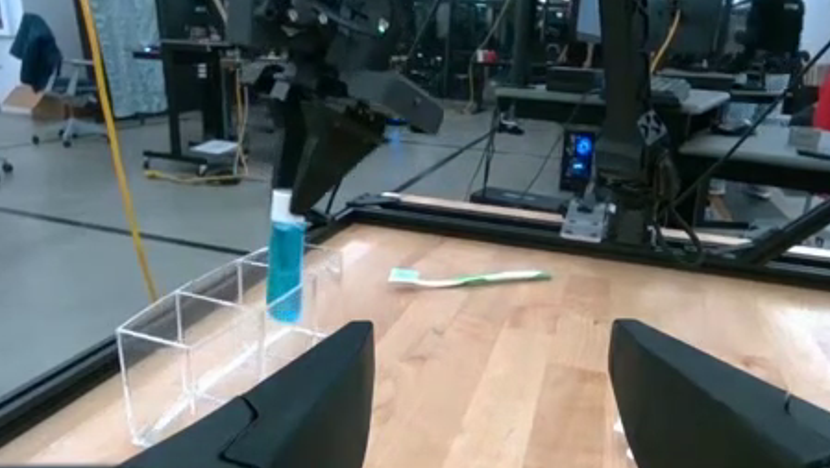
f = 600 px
the small bottle fingertip range (m):
0.315
